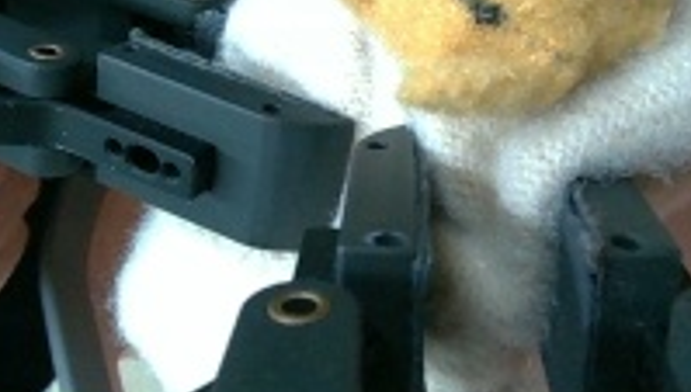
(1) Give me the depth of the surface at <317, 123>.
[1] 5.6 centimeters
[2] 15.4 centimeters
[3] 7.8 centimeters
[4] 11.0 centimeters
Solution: [4] 11.0 centimeters
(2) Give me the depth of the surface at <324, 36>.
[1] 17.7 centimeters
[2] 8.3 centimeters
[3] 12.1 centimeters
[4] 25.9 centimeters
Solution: [3] 12.1 centimeters
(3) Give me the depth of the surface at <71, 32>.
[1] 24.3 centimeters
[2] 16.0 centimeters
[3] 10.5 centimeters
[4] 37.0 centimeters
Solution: [2] 16.0 centimeters
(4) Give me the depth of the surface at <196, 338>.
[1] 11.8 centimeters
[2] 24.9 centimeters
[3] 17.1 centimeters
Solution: [1] 11.8 centimeters
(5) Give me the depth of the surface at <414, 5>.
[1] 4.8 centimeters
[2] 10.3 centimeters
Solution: [2] 10.3 centimeters
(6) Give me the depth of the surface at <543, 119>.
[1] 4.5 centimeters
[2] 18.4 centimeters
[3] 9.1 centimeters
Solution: [3] 9.1 centimeters
